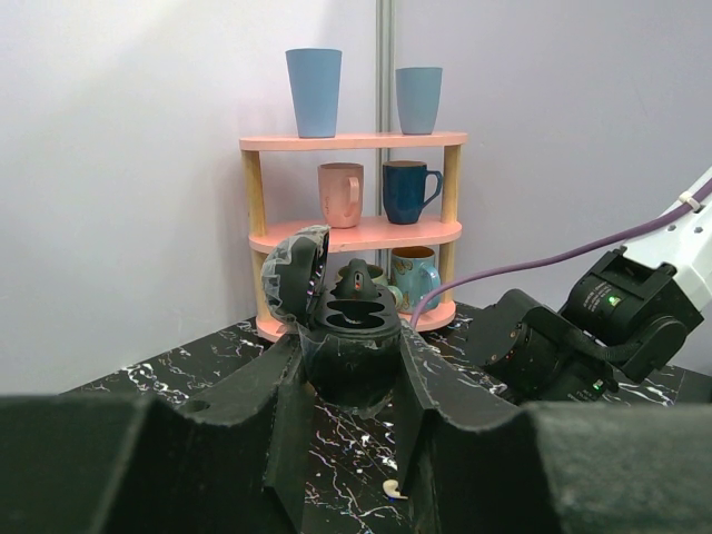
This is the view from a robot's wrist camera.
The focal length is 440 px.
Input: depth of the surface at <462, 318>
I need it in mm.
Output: 891 mm from the camera.
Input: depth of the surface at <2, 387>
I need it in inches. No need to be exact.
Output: Looks like 24 in.
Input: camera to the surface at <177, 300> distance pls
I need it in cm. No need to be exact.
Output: Roughly 77 cm.
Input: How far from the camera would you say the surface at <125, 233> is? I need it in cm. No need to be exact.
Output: It's roughly 68 cm from the lens.
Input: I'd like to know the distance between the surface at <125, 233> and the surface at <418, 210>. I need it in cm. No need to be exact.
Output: Looks like 51 cm.
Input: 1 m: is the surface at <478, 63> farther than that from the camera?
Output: No.
